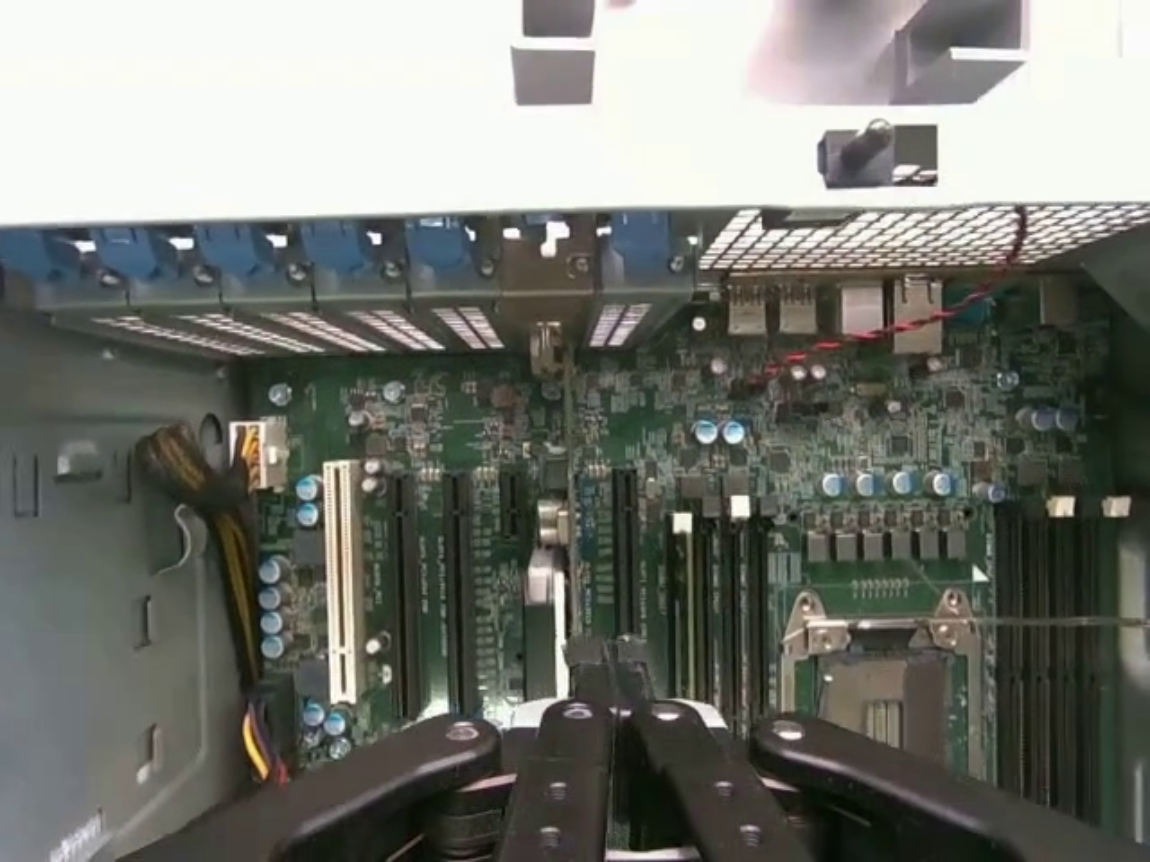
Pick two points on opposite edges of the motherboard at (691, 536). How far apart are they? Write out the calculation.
Real span ≈ 31.2 cm
Endpoints: (261, 536), (1096, 536)
Apparent span = 1096 - 261 = 835 px
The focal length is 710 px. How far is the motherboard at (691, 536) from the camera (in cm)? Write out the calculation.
Depth = focal length * real span / apparent span = 710 * 31.2 / 835 = 26.5 cm
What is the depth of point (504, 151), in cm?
11.0
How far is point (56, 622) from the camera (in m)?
0.168
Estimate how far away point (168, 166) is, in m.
0.110
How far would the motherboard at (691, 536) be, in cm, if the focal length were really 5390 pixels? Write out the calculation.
Depth = focal length * real span / apparent span = 5390 * 31.2 / 835 = 201.4 cm
